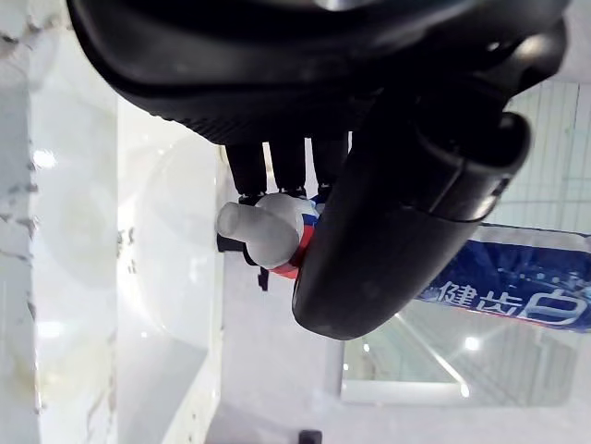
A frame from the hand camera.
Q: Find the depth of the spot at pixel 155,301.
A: 52.6 centimetres
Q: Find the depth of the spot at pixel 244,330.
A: 66.9 centimetres
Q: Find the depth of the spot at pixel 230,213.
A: 10.9 centimetres
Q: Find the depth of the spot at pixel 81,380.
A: 20.3 centimetres
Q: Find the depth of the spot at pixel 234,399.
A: 67.8 centimetres
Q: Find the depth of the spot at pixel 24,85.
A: 15.0 centimetres
